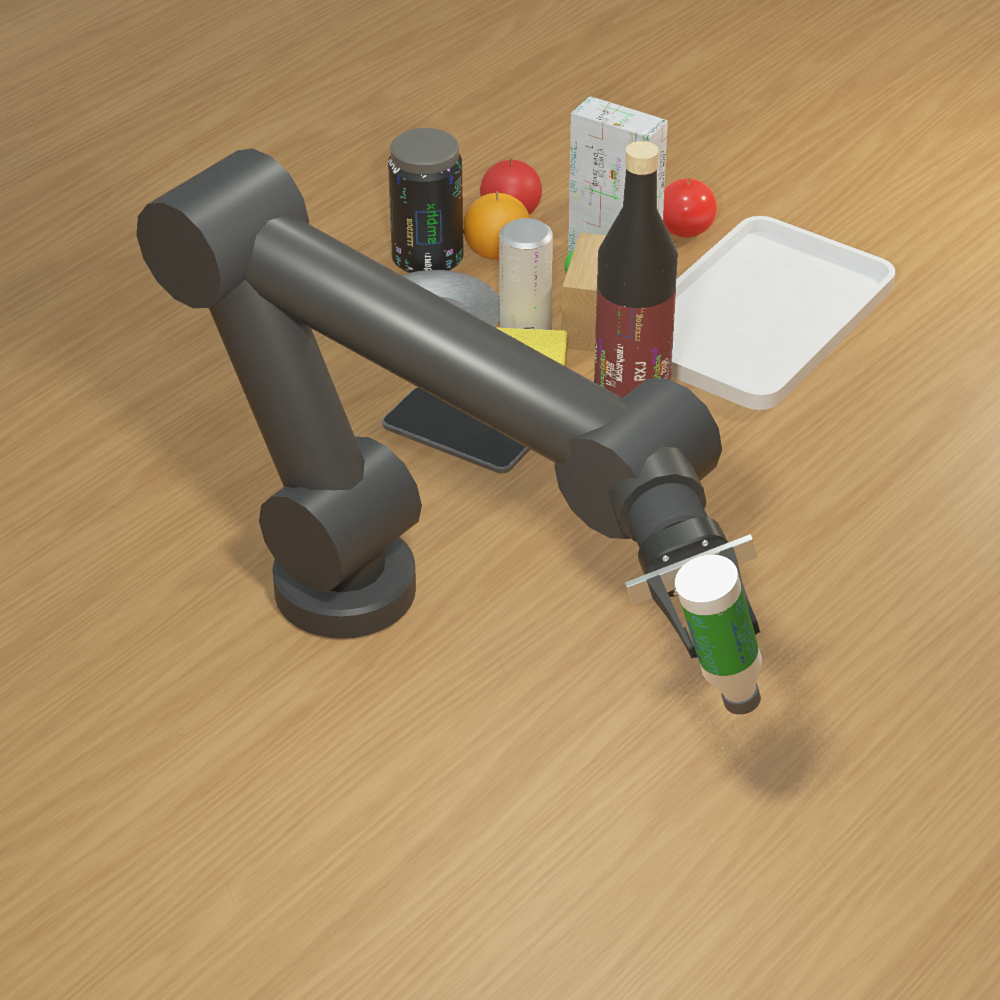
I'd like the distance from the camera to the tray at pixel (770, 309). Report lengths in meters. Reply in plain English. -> Close to 2.49 m.
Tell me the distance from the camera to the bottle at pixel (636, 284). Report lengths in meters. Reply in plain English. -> Approximately 2.22 m.
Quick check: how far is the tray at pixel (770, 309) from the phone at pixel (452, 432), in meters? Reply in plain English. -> 0.39 m
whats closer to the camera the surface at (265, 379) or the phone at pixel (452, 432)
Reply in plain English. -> The surface at (265, 379).
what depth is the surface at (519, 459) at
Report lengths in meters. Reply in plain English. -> Somewhere near 2.30 m.
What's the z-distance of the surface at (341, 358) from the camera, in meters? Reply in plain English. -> The surface at (341, 358) sits about 2.43 m away.
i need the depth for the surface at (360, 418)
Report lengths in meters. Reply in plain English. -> I'd estimate 2.35 m.
